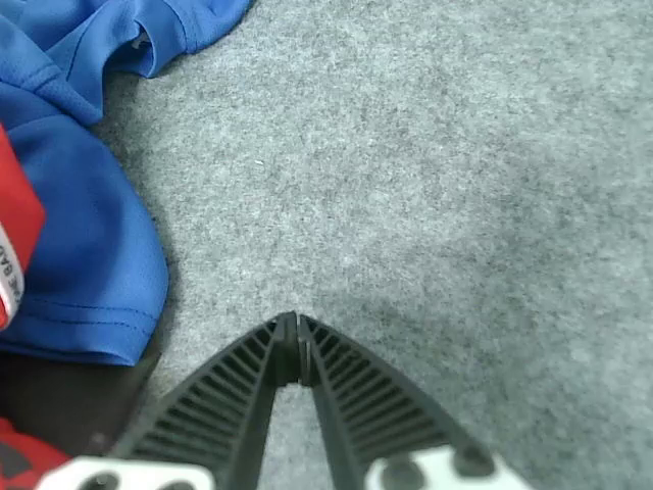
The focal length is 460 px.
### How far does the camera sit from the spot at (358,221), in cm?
18

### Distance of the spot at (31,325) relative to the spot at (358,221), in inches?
5

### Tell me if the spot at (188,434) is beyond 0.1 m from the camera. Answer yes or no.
no

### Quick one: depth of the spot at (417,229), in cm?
17

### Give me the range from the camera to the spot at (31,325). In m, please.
0.16

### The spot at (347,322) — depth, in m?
0.16

